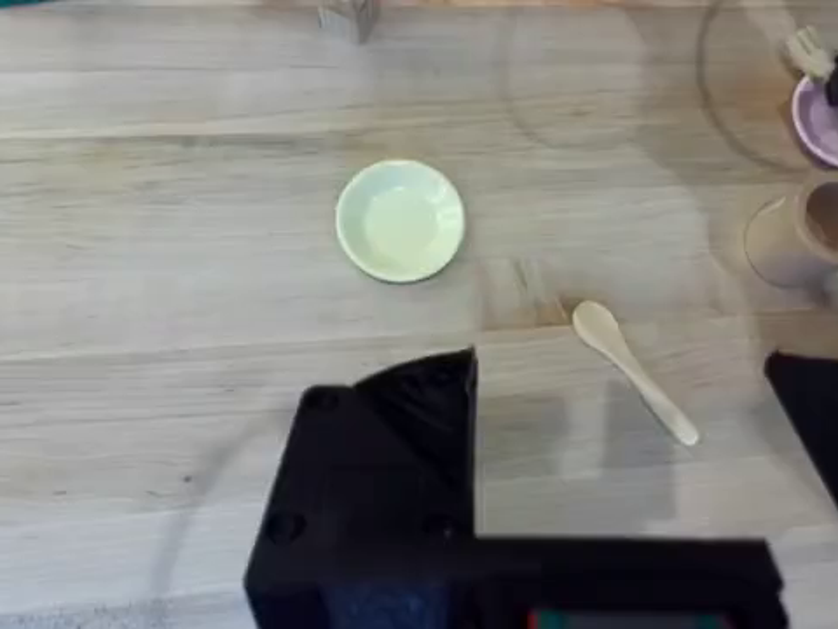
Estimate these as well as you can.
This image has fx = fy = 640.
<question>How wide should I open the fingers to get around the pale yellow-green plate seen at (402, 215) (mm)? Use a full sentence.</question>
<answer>The estimated width of the pale yellow-green plate seen at (402, 215) is 79 mm.</answer>
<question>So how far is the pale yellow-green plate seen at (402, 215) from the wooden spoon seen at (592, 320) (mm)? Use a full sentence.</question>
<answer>A straight line from the pale yellow-green plate seen at (402, 215) to the wooden spoon seen at (592, 320) would be 138 mm long.</answer>
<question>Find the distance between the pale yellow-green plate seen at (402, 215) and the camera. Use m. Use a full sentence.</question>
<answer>The z-distance from the camera to the pale yellow-green plate seen at (402, 215) is 0.405 m.</answer>
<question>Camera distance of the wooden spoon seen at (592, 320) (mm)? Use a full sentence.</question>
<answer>Looking through the camera, the wooden spoon seen at (592, 320) is about 404 mm away.</answer>
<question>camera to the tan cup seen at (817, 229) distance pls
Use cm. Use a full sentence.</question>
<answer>From where the picture was taken, the tan cup seen at (817, 229) is about 40.7 cm away.</answer>
